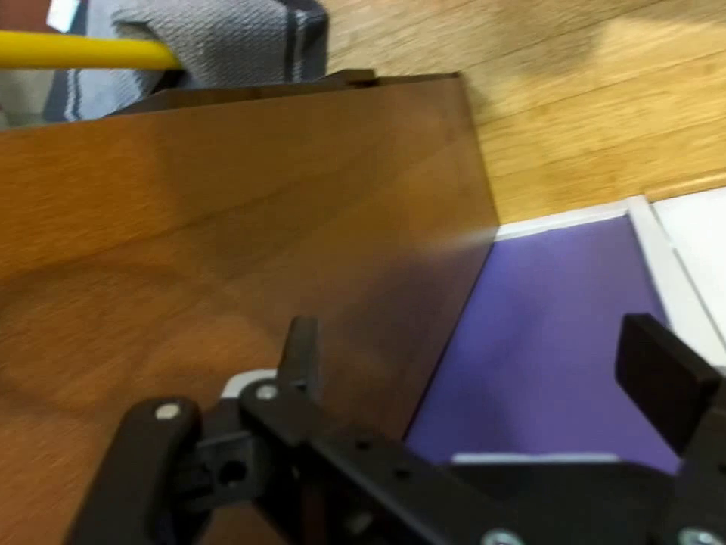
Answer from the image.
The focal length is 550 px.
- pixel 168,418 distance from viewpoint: 11 cm.
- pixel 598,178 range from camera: 143 cm.
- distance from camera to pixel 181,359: 34 cm.
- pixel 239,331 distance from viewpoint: 39 cm.
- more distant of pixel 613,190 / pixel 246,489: Pixel 613,190.
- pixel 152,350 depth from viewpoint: 32 cm.
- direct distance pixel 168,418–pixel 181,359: 25 cm.
